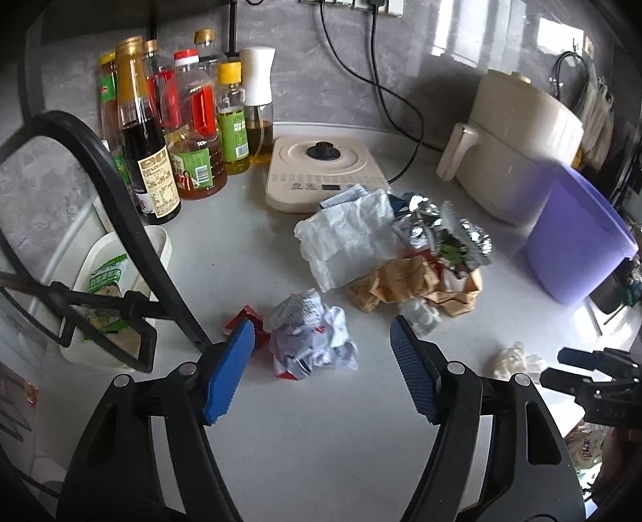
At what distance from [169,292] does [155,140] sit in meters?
0.218

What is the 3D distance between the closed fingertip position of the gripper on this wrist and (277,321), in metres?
0.046

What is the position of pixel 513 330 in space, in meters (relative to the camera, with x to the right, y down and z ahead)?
(0.229, 0.086, 0.216)

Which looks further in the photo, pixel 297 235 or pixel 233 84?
pixel 233 84

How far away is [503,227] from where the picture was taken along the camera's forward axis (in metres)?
0.352

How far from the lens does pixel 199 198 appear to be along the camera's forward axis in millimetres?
324

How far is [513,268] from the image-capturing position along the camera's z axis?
28.6cm

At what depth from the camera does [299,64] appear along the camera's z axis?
33.9cm

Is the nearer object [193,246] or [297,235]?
[297,235]

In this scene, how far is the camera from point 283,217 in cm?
31.0

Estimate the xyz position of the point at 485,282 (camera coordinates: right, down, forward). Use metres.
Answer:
(0.212, 0.031, 0.264)

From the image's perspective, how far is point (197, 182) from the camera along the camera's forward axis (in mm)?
304

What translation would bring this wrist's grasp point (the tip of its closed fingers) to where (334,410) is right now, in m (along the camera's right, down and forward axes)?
(0.011, 0.083, 0.034)

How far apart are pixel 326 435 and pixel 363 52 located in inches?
21.17

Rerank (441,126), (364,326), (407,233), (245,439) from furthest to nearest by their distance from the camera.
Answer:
(441,126) → (407,233) → (364,326) → (245,439)

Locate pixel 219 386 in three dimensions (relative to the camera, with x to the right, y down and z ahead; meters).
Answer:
(-0.033, 0.042, 0.068)

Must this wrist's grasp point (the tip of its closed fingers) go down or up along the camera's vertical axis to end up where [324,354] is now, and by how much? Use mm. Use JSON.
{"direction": "down", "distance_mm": 33}

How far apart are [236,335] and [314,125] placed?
0.445 metres

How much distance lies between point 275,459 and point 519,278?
37.1 centimetres

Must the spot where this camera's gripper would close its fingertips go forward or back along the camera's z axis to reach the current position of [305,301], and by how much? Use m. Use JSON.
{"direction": "forward", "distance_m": 0.023}

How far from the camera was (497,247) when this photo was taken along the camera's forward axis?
313 mm

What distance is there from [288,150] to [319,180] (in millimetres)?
108

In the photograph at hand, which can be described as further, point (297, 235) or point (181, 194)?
point (181, 194)

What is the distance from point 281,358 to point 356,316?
8.8 cm

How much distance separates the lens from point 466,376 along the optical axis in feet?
0.207

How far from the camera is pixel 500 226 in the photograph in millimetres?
352

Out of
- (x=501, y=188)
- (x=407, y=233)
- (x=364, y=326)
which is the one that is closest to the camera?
(x=364, y=326)
